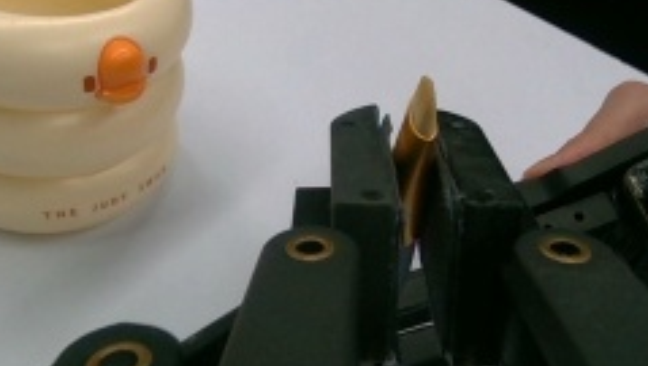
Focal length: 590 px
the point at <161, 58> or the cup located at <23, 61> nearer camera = cup located at <23, 61>
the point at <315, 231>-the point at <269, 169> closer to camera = point at <315, 231>
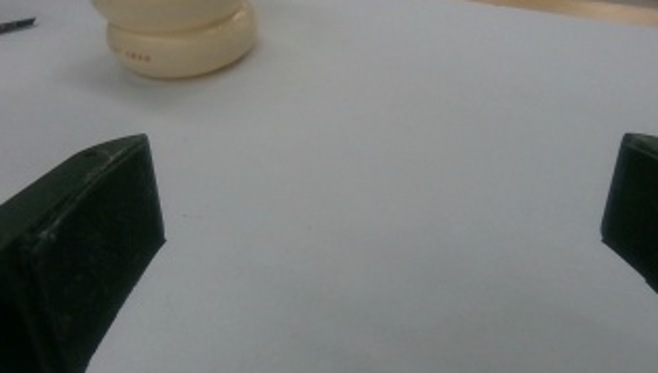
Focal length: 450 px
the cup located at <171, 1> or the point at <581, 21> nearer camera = cup located at <171, 1>
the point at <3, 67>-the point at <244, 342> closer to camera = point at <244, 342>
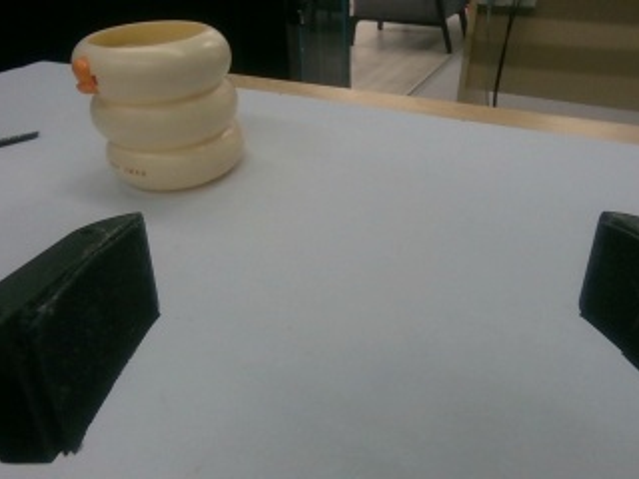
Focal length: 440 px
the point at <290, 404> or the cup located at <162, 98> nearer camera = point at <290, 404>
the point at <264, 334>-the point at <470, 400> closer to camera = point at <470, 400>
